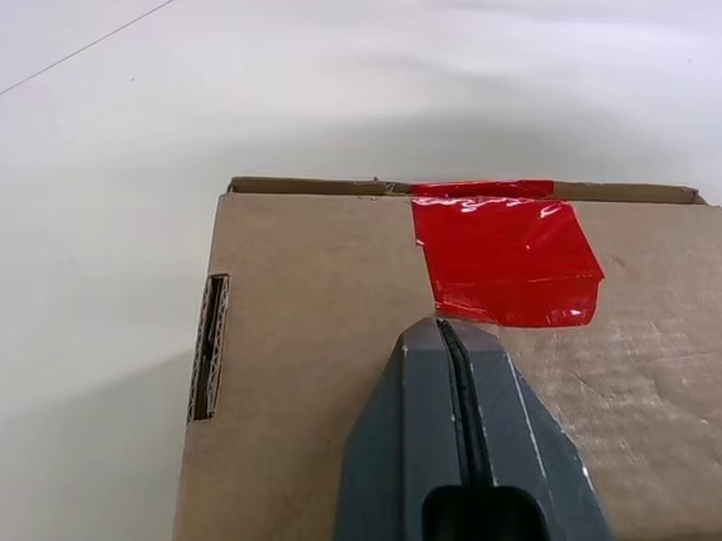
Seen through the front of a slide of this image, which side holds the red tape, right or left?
right
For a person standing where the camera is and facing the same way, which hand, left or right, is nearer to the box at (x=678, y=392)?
right
